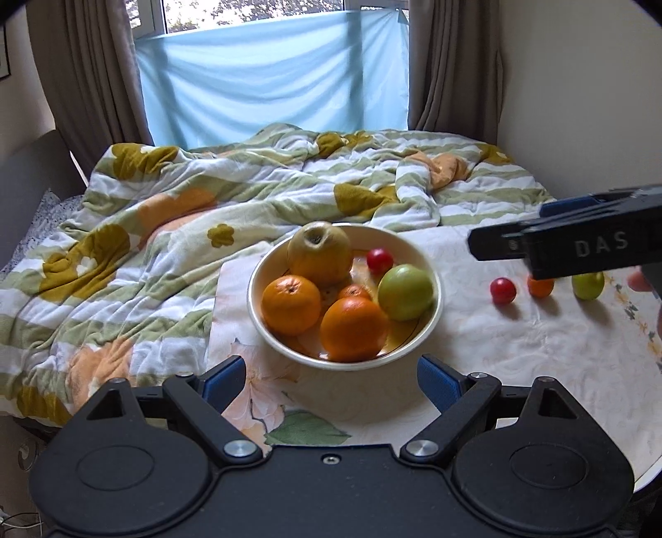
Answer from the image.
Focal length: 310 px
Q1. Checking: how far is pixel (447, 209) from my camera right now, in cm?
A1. Depth: 80.0 cm.

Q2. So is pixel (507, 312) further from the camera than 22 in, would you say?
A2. No

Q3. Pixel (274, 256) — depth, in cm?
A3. Maybe 34.1 cm.

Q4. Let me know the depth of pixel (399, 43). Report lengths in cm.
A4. The depth is 112.1 cm.

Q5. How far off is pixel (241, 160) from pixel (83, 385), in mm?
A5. Around 749 mm.

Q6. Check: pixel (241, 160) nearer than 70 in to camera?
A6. Yes

